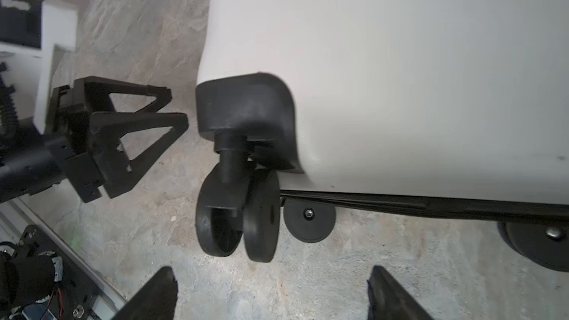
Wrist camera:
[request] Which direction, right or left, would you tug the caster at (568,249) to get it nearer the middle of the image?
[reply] left
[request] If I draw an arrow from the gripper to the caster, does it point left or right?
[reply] right
